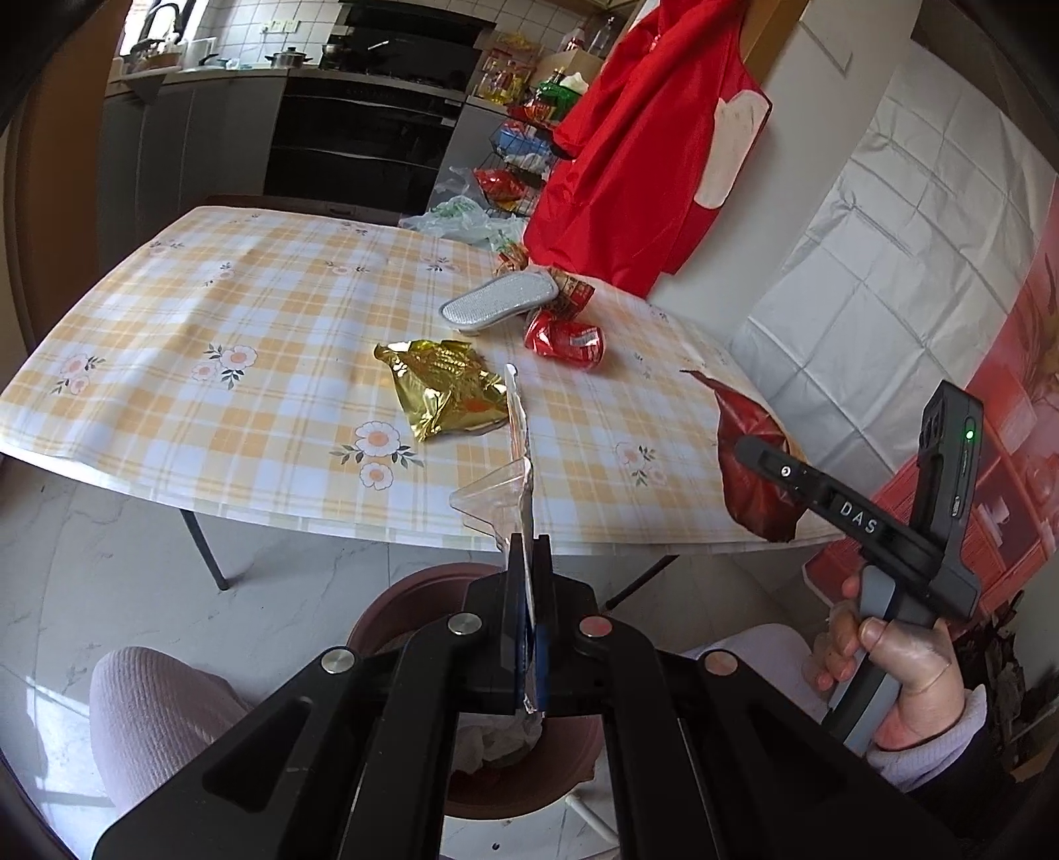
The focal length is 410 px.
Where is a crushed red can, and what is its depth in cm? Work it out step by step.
Position in the image: (566, 338)
Endpoints: (527, 326), (603, 354)
Span in pixels = sqrt((603 - 527)^2 + (354 - 326)^2) = 81 px
Real span ≈ 10.0 cm
Depth = focal length * real span / span in pixels = 410 * 10.0 / 81 = 50.6 cm
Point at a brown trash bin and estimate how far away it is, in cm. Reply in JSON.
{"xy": [424, 596], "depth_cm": 38.8}
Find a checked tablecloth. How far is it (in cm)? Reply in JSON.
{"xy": [231, 344], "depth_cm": 32.4}
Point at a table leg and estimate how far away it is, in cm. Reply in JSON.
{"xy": [206, 550], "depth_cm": 47.3}
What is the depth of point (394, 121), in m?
1.428
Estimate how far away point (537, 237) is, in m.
0.947
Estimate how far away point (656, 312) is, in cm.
83.2
